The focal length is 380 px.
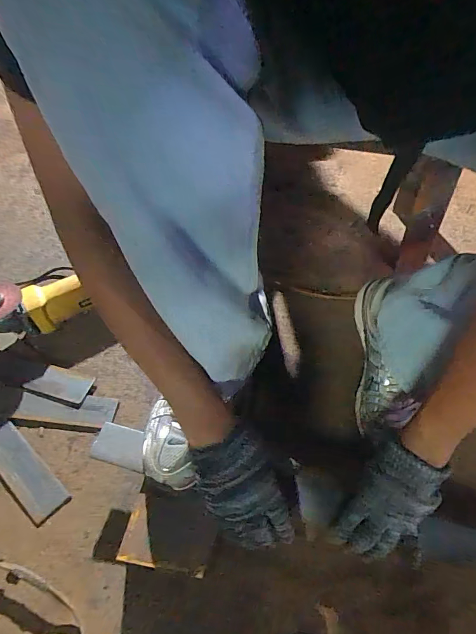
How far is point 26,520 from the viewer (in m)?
0.492

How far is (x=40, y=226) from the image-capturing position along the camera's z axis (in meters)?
0.883

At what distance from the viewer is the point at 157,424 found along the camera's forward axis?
454 millimetres

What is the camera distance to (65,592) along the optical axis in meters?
0.429

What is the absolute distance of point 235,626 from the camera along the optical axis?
409mm

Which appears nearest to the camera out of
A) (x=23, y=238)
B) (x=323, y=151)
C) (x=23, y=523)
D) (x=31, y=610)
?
(x=31, y=610)

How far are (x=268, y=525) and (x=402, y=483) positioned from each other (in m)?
0.143

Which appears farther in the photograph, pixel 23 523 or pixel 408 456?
pixel 23 523

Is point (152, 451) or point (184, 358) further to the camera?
point (152, 451)

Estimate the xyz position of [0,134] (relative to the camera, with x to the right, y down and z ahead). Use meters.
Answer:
(-0.705, -0.542, 1.212)

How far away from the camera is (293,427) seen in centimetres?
57.1

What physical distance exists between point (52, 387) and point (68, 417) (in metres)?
0.056

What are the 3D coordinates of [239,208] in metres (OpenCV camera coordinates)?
(0.002, -0.081, 0.294)

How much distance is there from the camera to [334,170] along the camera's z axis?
36.45 inches

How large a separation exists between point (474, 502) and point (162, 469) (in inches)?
15.40

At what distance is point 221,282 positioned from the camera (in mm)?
327

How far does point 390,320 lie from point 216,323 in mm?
230

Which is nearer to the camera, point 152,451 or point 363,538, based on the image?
point 363,538

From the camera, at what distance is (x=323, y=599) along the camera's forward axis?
1.357ft

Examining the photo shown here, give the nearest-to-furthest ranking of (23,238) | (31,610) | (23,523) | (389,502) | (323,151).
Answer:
(389,502) < (31,610) < (23,523) < (23,238) < (323,151)

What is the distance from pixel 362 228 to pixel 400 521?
593mm

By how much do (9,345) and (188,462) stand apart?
1.354 ft

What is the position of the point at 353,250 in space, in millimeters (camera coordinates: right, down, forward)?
(234, -133, 772)
